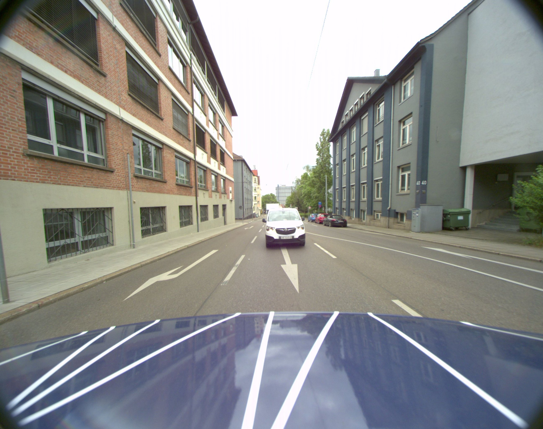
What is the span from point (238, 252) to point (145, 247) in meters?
4.97

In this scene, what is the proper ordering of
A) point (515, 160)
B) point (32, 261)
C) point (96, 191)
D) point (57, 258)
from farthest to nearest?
point (515, 160) → point (96, 191) → point (57, 258) → point (32, 261)

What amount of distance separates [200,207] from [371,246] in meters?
13.8

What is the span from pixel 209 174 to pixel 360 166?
17.2 metres

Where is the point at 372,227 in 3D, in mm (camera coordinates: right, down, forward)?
(10076, 1081, 19239)

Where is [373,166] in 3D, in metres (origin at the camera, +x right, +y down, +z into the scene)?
(10.37, -5.15, 19.61)

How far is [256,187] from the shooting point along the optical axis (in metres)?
69.1

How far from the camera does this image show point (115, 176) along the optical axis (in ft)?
26.0

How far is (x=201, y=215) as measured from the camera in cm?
1759

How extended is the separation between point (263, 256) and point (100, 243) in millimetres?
6562

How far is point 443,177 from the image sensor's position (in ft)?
43.6

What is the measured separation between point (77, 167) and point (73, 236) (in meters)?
2.33

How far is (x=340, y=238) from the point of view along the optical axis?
1196 centimetres

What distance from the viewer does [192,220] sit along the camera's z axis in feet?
50.8

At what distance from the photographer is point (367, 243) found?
390 inches

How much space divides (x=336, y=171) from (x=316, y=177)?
13049 mm

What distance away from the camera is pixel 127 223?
8488 mm

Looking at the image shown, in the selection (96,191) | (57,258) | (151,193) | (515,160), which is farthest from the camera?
(515,160)

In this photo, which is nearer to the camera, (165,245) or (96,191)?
(96,191)

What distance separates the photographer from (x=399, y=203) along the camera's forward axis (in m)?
15.8

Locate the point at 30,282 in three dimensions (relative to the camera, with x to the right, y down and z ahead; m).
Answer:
(-6.09, 1.65, 4.79)

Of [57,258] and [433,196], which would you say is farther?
[433,196]

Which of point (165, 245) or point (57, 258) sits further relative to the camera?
point (165, 245)
